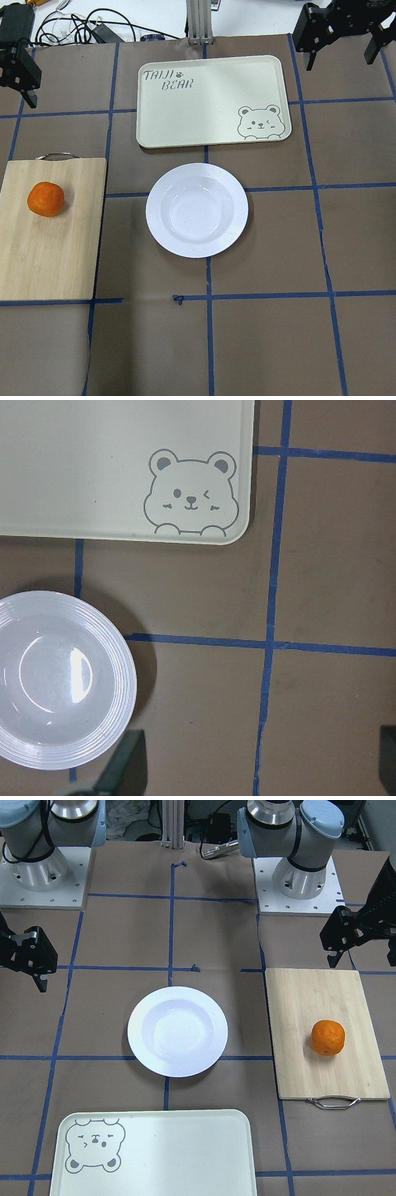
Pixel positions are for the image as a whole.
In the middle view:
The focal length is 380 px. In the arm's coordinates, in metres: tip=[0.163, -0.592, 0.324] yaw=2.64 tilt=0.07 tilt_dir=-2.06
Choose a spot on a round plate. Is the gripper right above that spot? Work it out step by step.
Round plate: at (44, 688)
Going straight down, the gripper lands at: (242, 633)
Offset right in the image ~ -0.253 m
Offset up in the image ~ -0.062 m
Image right, in the arm's axes = (cos(yaw), sin(yaw)) = (cos(2.64), sin(2.64)) = (-0.877, 0.481)
Image up, in the arm's axes = (-sin(yaw), cos(yaw)) = (-0.481, -0.877)
Move = offset right * image right + offset up * image up = -0.253 * (-0.877, 0.481) + (-0.062) * (-0.481, -0.877) = (0.252, -0.067) m
New position = tip + move = (0.163, -0.592) + (0.252, -0.067) = (0.415, -0.659) m
Distance to move = sqrt(0.252**2 + (-0.067)**2) = 0.261 m
Lined up (within 0.02 m)? 0.261 >= 0.02, so no
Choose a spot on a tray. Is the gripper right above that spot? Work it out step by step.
Tray: at (90, 466)
Going straight down, the gripper lands at: (242, 633)
Offset right in the image ~ -0.178 m
Offset up in the image ~ 0.209 m
Image right, in the arm's axes = (cos(yaw), sin(yaw)) = (cos(2.64), sin(2.64)) = (-0.877, 0.481)
Image up, in the arm's axes = (-sin(yaw), cos(yaw)) = (-0.481, -0.877)
Move = offset right * image right + offset up * image up = -0.178 * (-0.877, 0.481) + 0.209 * (-0.481, -0.877) = (0.056, -0.269) m
New position = tip + move = (0.163, -0.592) + (0.056, -0.269) = (0.219, -0.861) m
Distance to move = sqrt(0.056**2 + (-0.269)**2) = 0.275 m
Lined up (within 0.02 m)? 0.275 >= 0.02, so no
